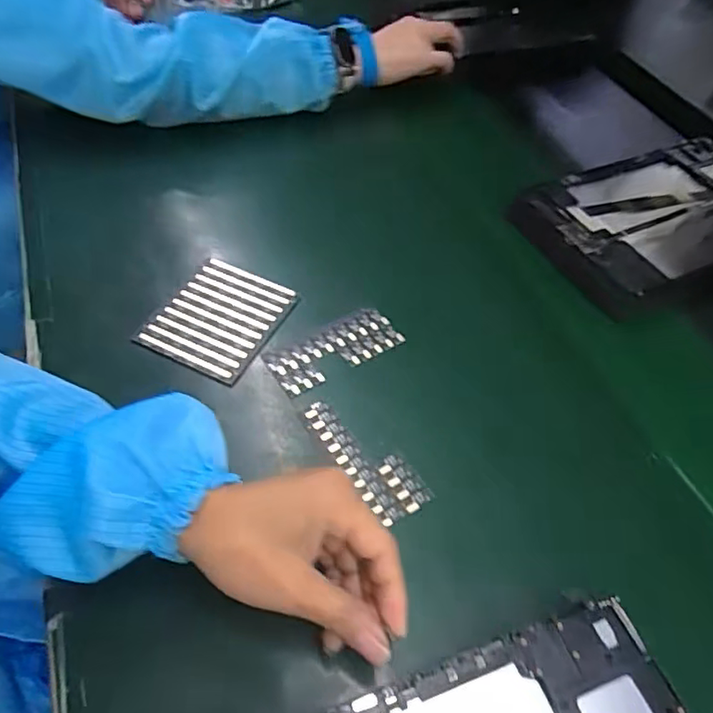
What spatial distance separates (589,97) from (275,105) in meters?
0.422

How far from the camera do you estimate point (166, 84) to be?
1.784 ft

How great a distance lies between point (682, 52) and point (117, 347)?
1140mm

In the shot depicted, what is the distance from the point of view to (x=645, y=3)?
1.055 meters

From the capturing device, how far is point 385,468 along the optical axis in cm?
36.2

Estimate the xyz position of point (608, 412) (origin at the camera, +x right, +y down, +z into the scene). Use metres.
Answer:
(0.183, 0.043, 0.415)

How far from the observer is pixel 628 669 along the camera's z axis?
276 millimetres

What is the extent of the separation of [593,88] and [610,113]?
43mm

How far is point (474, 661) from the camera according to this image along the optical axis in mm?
272

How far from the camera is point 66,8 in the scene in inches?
20.16

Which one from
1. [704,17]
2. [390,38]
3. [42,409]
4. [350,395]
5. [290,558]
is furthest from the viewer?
[704,17]

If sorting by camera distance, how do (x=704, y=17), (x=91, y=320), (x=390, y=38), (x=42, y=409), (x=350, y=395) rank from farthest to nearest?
(x=704, y=17), (x=390, y=38), (x=91, y=320), (x=350, y=395), (x=42, y=409)

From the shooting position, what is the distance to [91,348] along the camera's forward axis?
0.445 metres

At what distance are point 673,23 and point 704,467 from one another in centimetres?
102.0

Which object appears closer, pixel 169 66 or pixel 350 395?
pixel 350 395

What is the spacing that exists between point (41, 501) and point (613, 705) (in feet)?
0.961

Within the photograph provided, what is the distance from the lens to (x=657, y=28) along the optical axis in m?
1.082

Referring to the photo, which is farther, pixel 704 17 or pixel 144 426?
pixel 704 17

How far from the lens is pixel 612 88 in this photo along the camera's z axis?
75.7 cm

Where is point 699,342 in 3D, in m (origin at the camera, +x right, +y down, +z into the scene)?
(0.246, -0.008, 0.416)

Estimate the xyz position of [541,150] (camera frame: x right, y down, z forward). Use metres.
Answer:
(0.182, -0.201, 0.580)

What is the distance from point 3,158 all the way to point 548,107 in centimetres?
66.9

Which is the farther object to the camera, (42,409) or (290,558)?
(42,409)
